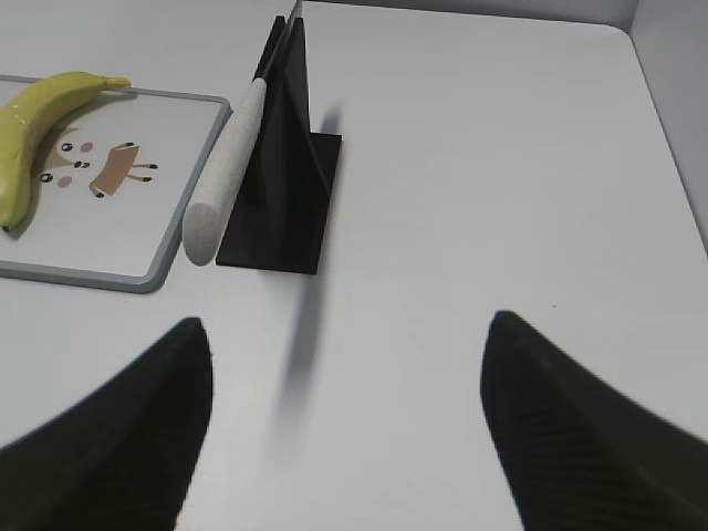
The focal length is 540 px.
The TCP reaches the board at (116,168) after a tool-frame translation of 19.1 cm left, 5.9 cm down and 35.3 cm forward.
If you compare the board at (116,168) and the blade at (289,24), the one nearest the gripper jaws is the blade.
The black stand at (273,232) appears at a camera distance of 38.1 cm.
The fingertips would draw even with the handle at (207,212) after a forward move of 13.8 cm.
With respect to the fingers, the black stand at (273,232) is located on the left.
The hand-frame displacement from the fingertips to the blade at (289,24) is 3.8 cm left, 5.5 cm up and 32.4 cm forward.
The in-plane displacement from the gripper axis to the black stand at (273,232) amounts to 5.0 cm left and 7.6 cm down.
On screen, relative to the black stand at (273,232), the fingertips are lower.
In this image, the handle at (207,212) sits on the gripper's left.
